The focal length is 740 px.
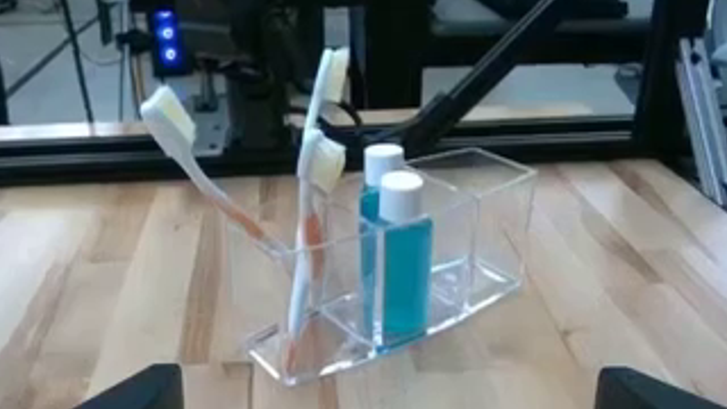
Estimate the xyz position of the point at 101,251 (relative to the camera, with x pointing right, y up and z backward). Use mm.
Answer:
(-187, -33, -515)

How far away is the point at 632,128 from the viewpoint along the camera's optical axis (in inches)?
26.98

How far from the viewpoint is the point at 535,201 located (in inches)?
23.58

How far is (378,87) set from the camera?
0.98 meters

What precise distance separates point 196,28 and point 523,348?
36.6cm

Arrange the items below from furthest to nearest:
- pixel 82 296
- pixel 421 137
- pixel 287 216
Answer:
pixel 421 137
pixel 287 216
pixel 82 296

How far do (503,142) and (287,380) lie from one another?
0.37 m

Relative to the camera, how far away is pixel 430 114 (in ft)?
2.13

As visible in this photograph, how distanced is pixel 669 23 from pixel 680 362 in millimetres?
345

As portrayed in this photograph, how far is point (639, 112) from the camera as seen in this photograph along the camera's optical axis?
0.68m

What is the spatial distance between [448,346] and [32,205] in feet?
1.22

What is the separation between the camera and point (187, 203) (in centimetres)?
59.2

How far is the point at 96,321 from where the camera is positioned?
0.43 m

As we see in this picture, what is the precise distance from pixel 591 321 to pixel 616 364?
0.04 meters

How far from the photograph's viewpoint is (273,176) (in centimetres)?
65.3

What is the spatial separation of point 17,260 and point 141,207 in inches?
4.31

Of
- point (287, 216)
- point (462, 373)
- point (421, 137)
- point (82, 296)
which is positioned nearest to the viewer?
point (462, 373)

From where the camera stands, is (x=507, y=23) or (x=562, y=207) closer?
(x=562, y=207)

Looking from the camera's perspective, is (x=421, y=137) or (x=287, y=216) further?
(x=421, y=137)

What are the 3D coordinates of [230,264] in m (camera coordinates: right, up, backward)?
(-0.090, -0.041, -0.494)

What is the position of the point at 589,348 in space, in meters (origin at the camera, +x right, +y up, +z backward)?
(0.126, -0.081, -0.411)

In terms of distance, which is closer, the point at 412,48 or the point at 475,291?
the point at 475,291

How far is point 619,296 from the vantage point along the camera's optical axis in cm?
46.4
